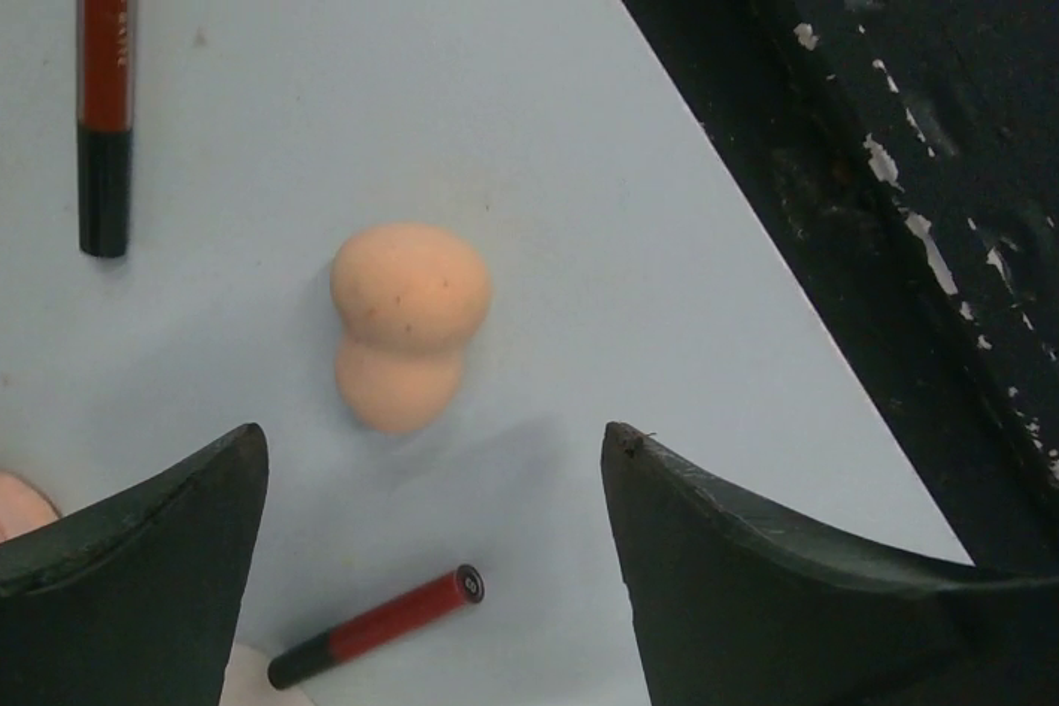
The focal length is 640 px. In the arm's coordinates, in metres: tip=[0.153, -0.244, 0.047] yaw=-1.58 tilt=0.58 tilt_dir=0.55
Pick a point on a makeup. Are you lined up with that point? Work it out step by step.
Makeup: pixel (109, 215)
Where the gripper would land: (476, 376)
Offset right in the image ≈ -0.109 m
Offset up in the image ≈ 0.041 m
Image right, in the arm's axes = (cos(yaw), sin(yaw)) = (cos(-1.58), sin(-1.58)) = (-0.009, -1.000)
Image up, in the arm's axes = (-sin(yaw), cos(yaw)) = (1.000, -0.009)
Move = offset right × image right + offset up × image up = -0.109 × (-0.009, -1.000) + 0.041 × (1.000, -0.009) = (0.042, 0.109) m
Target = tip + move = (0.153, -0.244) + (0.042, 0.109) = (0.195, -0.135) m
Length of the move = √(0.042² + 0.109²) = 0.117 m
Lined up (within 0.02 m)? 0.117 ≥ 0.02, so no
